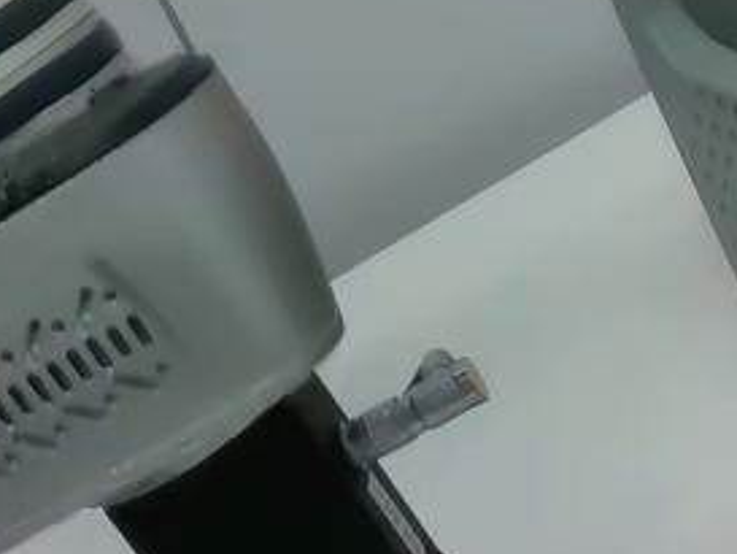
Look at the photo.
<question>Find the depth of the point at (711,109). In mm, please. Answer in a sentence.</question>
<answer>From the viewpoint of this photo, the point at (711,109) is 398 millimetres away.</answer>
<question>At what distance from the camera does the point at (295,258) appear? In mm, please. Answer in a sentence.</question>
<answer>The point at (295,258) is at a depth of 259 millimetres.</answer>
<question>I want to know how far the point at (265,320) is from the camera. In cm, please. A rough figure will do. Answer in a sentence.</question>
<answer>In camera coordinates, the point at (265,320) has a depth of 25 centimetres.</answer>
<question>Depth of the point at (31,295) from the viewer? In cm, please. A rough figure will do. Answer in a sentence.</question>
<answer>From the lens, the point at (31,295) is about 25 centimetres away.</answer>
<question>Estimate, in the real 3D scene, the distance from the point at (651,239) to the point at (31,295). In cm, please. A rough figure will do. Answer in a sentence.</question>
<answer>From the point at (651,239) to the point at (31,295) it is 44 centimetres.</answer>
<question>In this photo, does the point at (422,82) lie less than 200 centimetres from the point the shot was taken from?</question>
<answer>yes</answer>
